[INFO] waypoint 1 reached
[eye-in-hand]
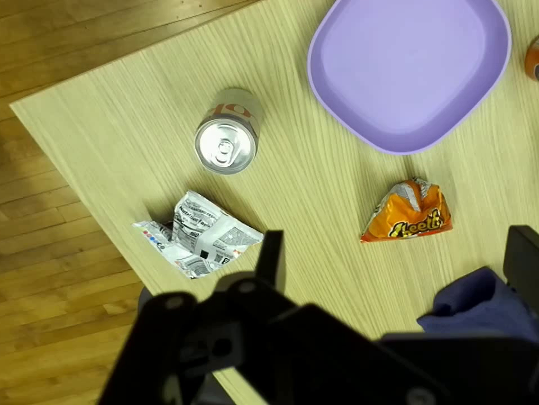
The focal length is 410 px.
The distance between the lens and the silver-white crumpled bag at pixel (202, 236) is 50.0 cm.
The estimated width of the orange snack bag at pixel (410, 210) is 8.3 cm.
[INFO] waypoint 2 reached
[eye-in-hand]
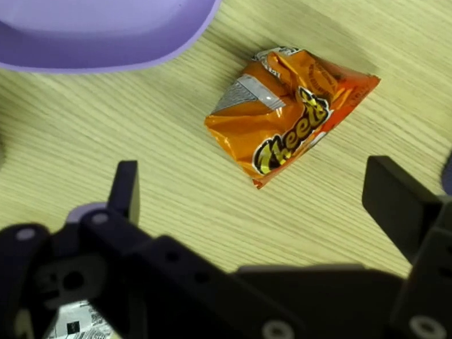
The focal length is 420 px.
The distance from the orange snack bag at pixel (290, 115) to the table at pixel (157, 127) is 10.9 cm.
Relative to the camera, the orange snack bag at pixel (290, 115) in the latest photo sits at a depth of 24.5 cm.
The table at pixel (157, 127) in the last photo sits 31.9 cm from the camera.
